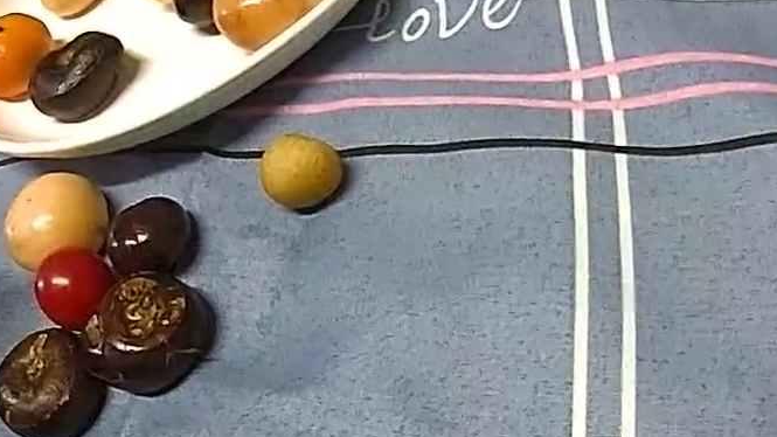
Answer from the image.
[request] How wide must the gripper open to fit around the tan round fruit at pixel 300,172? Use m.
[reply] ~0.028 m
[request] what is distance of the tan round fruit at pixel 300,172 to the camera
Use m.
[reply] ~0.236 m
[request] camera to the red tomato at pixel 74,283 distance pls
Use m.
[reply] ~0.234 m
